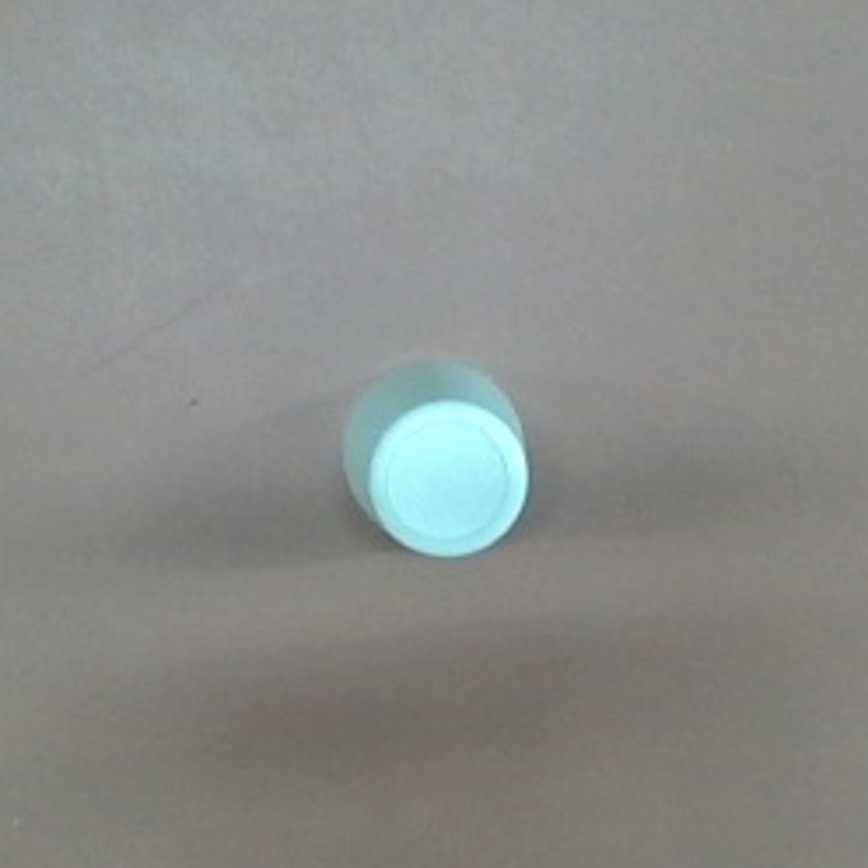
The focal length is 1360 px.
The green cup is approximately 64 mm in width.
